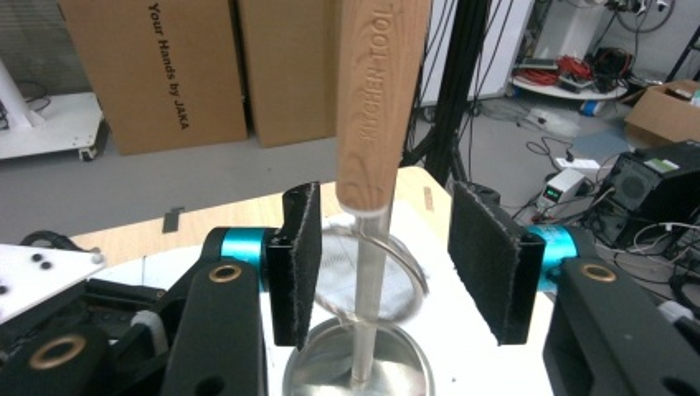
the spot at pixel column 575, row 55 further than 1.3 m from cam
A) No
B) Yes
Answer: B
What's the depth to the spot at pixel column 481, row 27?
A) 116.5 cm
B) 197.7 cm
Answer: A
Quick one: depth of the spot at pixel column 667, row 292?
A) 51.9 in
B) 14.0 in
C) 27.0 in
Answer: A
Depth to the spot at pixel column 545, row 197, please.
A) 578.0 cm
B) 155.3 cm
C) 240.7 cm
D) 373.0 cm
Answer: B
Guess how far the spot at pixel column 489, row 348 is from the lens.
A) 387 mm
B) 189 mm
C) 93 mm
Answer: A
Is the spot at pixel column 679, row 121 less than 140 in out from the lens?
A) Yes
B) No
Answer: A
